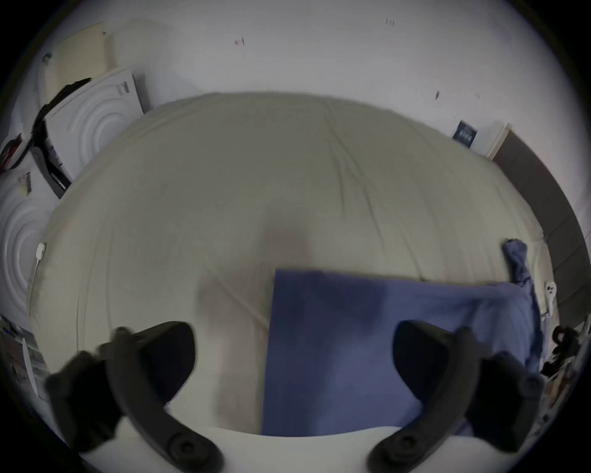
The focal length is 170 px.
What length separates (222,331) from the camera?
0.122 metres

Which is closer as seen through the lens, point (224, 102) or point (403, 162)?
point (403, 162)

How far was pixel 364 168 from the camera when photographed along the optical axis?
0.799 ft

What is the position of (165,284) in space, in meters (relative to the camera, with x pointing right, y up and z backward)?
(-0.128, -0.046, -0.137)

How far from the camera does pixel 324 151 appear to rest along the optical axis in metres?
0.262

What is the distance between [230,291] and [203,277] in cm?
3.1

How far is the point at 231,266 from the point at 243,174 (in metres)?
0.132

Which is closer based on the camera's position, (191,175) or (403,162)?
(191,175)

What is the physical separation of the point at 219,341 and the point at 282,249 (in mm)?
100

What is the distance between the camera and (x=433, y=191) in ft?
0.773

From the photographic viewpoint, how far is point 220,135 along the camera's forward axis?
0.286 metres

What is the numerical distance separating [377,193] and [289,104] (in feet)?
1.302

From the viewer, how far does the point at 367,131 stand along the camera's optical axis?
13.09 inches

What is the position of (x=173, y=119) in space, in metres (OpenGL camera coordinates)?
(-0.381, 0.367, -0.374)

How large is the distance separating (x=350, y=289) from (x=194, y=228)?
0.560ft

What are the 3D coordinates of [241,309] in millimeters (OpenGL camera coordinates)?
(-45, -60, -133)

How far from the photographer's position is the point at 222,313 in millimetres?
130

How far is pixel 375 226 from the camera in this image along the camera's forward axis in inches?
7.26

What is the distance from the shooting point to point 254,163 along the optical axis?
0.770ft

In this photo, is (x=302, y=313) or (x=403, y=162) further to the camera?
(x=403, y=162)

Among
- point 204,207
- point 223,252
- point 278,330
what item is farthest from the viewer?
point 204,207

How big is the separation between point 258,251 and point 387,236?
13.9 centimetres

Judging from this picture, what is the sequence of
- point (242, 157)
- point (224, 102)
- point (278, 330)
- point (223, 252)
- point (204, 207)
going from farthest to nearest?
1. point (224, 102)
2. point (242, 157)
3. point (204, 207)
4. point (223, 252)
5. point (278, 330)
